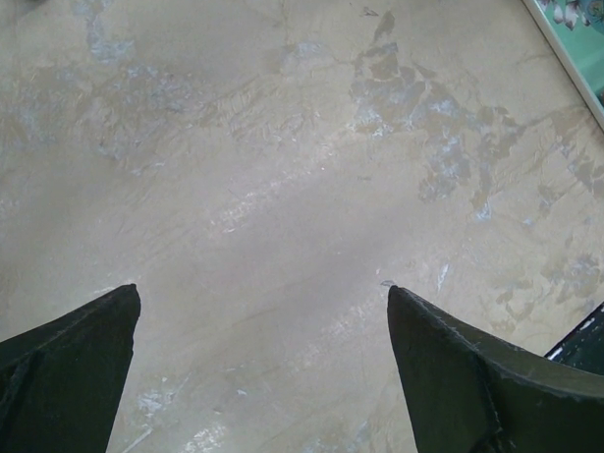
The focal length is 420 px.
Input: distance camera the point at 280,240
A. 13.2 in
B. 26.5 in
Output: A
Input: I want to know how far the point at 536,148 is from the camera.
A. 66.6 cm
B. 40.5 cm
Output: B
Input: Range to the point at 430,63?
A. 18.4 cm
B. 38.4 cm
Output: B
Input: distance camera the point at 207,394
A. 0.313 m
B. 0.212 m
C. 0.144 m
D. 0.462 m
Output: A
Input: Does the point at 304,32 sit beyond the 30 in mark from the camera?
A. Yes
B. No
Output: B
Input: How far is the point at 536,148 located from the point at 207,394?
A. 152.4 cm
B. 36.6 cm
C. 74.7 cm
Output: B
